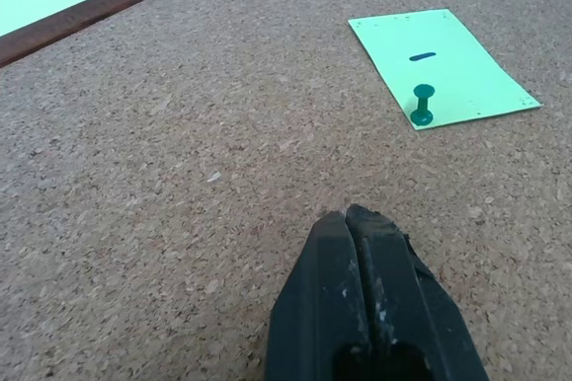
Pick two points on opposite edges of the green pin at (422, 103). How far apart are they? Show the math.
Actual size ~ 1.4 cm
Opposite edges: (421, 125), (423, 84)
Apparent size = sqrt((423 - 421)**2 + (125 - 84)**2) = 41 px
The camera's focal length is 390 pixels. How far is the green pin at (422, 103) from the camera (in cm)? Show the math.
Depth = focal length * actual size / apparent size = 390 * 1.4 / 41 = 13.3 cm
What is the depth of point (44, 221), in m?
0.108
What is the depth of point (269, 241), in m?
0.105
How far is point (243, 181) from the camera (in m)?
0.118
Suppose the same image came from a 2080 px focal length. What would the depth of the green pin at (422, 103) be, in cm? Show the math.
Depth = focal length * actual size / apparent size = 2080 * 1.4 / 41 = 71.0 cm
